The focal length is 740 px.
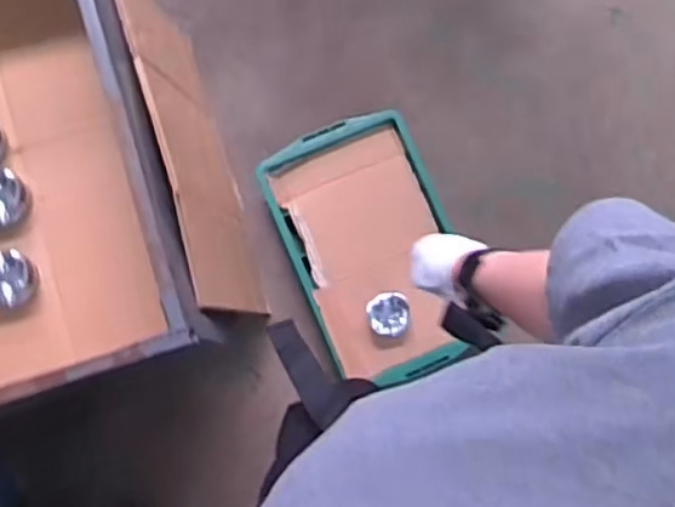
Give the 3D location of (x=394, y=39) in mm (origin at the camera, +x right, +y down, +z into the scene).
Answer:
(130, -486, 1688)

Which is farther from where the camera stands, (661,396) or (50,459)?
(50,459)

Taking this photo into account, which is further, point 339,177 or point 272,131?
point 272,131

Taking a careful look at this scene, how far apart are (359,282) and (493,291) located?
2.683 ft

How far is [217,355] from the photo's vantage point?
1492mm

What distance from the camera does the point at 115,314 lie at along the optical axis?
3.919 feet

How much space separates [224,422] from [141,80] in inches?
26.09

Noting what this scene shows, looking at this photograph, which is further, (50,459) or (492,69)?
(492,69)

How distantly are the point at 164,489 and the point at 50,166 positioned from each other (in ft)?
2.074

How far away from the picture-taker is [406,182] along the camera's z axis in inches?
59.18

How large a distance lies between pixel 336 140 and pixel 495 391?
4.134ft

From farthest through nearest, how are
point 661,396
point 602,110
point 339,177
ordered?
1. point 602,110
2. point 339,177
3. point 661,396

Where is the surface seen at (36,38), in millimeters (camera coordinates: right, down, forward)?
(-481, -345, 1219)

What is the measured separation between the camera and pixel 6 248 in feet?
3.756

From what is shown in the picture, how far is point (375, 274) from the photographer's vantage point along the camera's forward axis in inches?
57.92

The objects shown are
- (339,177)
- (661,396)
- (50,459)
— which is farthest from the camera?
(339,177)

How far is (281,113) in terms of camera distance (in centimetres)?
170.8

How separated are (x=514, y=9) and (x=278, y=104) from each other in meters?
0.581

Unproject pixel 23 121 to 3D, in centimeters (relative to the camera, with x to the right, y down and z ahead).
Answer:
(-49.9, -21.0, 121.4)

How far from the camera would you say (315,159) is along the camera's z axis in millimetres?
1519

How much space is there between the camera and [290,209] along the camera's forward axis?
4.936ft

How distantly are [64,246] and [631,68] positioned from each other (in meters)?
1.254

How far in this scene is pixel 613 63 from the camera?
1658 millimetres
